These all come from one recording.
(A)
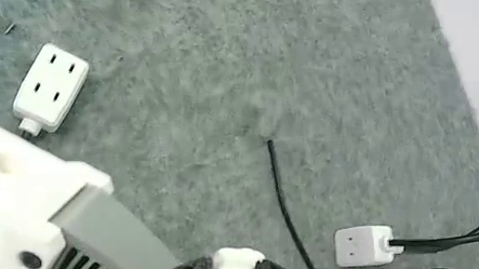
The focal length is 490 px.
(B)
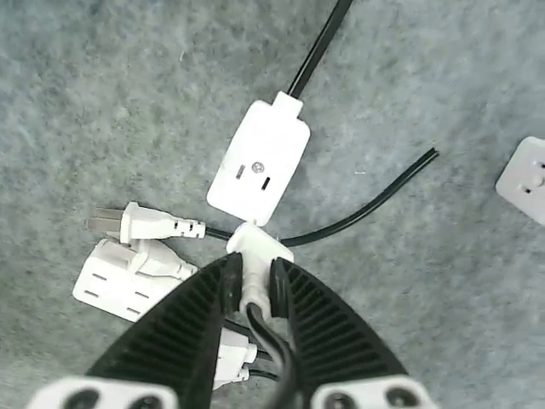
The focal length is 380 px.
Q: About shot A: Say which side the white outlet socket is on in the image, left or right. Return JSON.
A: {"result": "left"}
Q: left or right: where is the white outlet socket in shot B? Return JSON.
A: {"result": "right"}
